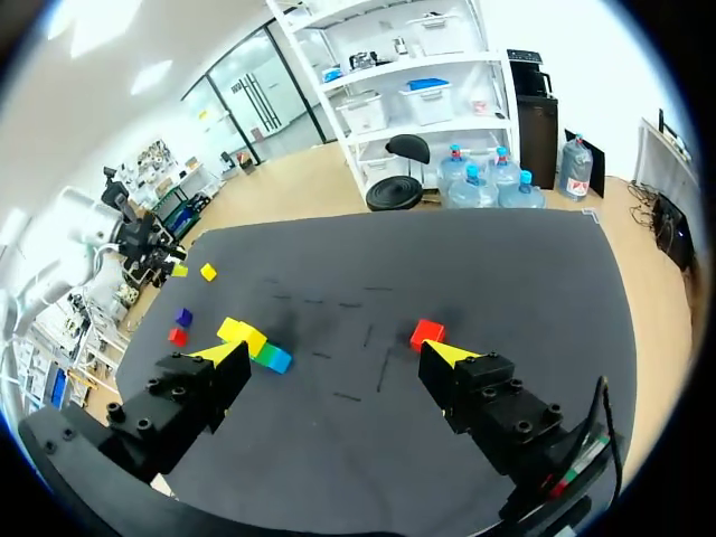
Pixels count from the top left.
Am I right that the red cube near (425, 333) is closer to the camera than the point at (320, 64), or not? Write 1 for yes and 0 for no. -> 1
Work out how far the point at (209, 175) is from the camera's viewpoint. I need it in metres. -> about 3.92 m
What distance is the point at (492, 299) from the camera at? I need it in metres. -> about 0.26 m
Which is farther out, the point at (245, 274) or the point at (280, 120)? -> the point at (280, 120)
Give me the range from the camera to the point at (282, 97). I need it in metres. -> about 2.79 m
